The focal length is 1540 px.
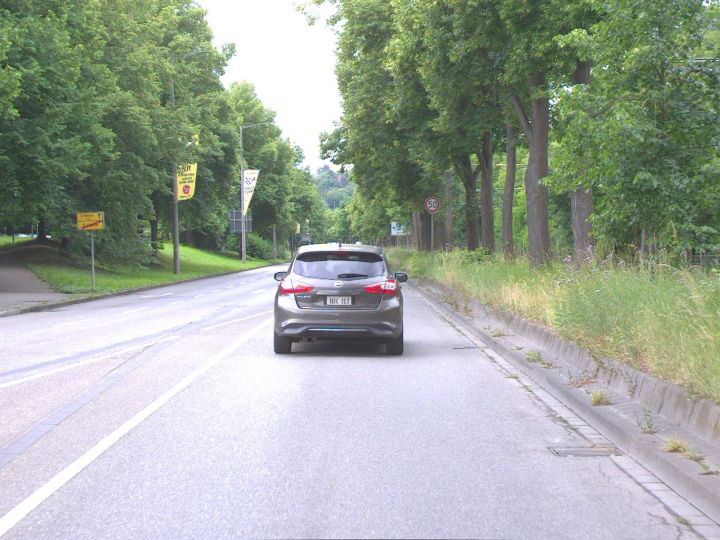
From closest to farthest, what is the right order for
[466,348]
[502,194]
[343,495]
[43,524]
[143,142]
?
[43,524] → [343,495] → [466,348] → [502,194] → [143,142]

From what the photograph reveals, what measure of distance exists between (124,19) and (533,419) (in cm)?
5757

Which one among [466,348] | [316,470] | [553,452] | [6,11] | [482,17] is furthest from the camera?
[6,11]

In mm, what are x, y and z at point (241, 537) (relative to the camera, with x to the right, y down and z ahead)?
(-628, 1405, 8183)

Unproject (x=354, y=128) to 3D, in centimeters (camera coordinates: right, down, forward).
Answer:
(-22, -591, 6458)

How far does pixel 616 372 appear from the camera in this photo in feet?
47.8

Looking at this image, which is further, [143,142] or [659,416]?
[143,142]

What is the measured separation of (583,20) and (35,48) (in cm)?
2750

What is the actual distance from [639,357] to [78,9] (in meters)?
43.4

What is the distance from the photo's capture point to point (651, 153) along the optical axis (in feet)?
75.1

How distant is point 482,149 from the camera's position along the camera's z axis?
52.2m

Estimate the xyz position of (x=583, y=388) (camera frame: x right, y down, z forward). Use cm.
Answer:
(219, 115, 1503)

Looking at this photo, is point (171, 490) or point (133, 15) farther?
point (133, 15)

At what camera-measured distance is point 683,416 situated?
463 inches

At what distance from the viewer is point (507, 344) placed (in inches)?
876

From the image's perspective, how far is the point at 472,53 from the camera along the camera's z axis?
99.8 feet

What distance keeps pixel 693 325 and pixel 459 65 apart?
1952 centimetres

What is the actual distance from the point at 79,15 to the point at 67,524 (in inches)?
1896

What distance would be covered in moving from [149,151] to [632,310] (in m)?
53.2

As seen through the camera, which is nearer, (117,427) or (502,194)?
(117,427)

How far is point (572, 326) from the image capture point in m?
19.0

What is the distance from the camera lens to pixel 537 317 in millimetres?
23355

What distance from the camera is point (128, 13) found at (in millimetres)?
69317
